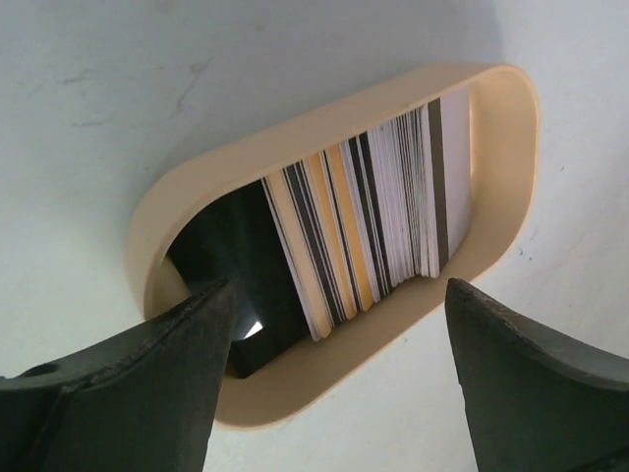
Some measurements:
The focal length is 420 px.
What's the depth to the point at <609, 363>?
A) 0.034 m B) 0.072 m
B
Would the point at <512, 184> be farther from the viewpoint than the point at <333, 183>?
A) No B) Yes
B
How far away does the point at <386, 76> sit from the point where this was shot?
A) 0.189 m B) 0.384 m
A
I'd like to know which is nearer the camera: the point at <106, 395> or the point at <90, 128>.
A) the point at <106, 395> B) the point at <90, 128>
A
